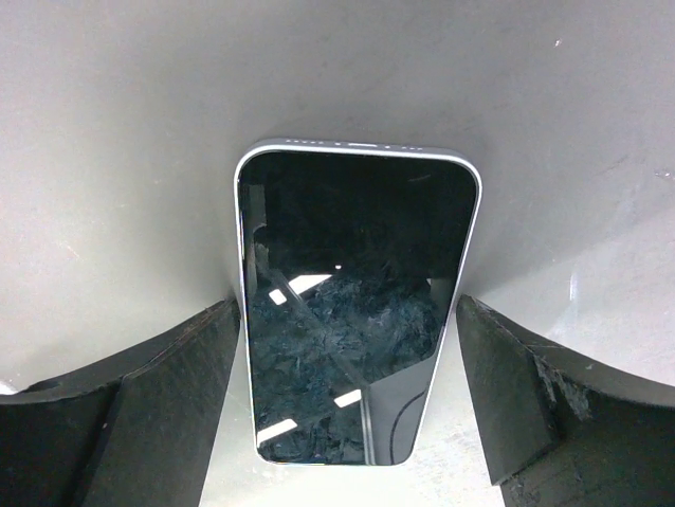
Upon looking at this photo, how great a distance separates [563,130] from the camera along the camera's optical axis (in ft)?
0.378

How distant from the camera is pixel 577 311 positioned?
15.1 cm

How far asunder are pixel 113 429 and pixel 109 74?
8.9 centimetres

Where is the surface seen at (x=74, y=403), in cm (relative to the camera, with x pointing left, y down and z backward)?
(4.0, 2.3, -6.3)

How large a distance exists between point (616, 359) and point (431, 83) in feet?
0.448

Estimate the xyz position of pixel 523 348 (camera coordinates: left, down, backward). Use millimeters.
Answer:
(-43, 22, -94)

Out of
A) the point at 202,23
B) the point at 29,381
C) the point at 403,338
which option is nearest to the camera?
the point at 202,23

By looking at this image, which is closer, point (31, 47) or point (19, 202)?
point (31, 47)

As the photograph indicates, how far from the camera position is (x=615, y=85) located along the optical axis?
10.9cm

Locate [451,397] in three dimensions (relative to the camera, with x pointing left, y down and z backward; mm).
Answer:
(-49, 62, -178)

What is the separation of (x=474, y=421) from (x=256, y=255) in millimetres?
130

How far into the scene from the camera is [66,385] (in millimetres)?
73

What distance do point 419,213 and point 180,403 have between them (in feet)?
0.269

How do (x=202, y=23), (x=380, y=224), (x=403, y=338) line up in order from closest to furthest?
(x=202, y=23) < (x=380, y=224) < (x=403, y=338)

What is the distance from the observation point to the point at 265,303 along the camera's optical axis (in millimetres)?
141

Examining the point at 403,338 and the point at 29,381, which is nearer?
the point at 403,338

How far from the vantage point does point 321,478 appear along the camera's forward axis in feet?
0.704

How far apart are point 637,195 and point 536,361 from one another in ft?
0.249

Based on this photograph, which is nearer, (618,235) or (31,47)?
(31,47)

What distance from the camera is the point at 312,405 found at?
0.554ft

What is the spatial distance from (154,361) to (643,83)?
5.54 inches

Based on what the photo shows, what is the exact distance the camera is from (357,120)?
11.4 cm

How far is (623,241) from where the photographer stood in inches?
5.30
